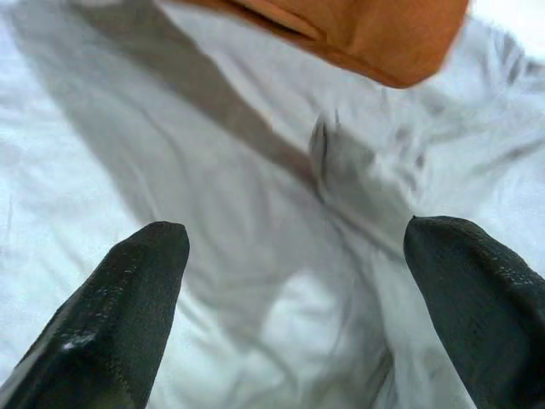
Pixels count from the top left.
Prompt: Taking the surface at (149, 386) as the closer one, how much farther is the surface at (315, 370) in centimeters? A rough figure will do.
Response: 18 centimeters

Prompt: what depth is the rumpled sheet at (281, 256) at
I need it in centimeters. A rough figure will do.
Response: 27 centimeters

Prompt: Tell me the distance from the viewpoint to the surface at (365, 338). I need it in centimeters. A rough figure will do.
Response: 27 centimeters

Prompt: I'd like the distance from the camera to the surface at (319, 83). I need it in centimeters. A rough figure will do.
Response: 38 centimeters

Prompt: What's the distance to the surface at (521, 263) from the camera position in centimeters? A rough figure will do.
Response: 7 centimeters

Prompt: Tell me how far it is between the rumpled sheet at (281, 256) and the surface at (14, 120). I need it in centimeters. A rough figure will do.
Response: 25 centimeters

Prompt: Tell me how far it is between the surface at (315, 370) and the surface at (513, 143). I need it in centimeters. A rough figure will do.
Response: 28 centimeters

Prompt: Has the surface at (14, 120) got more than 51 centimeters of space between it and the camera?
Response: no

